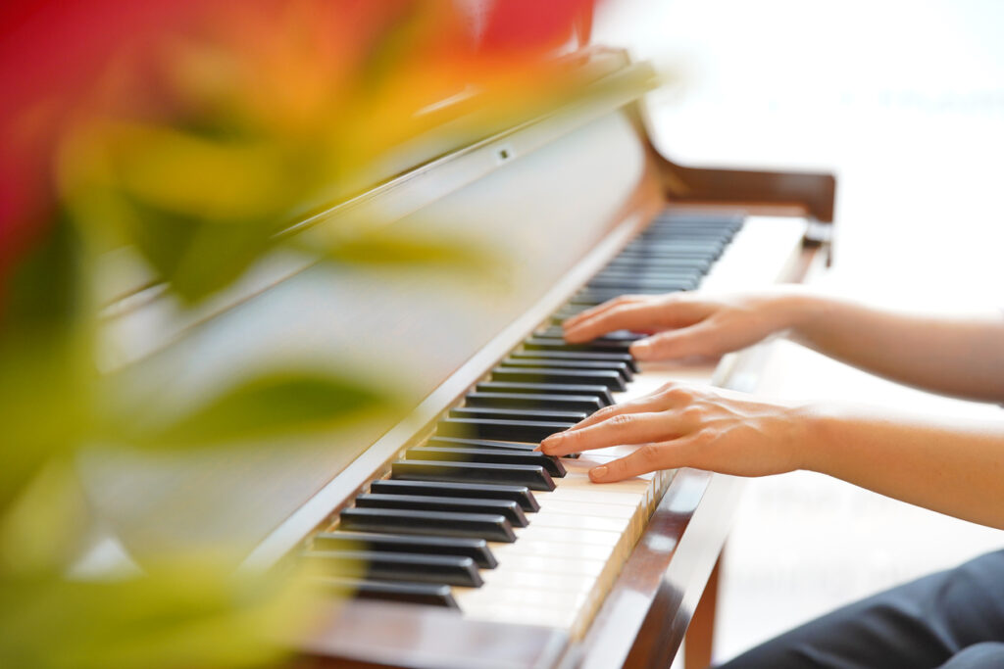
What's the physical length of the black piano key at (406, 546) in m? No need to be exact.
0.10 metres
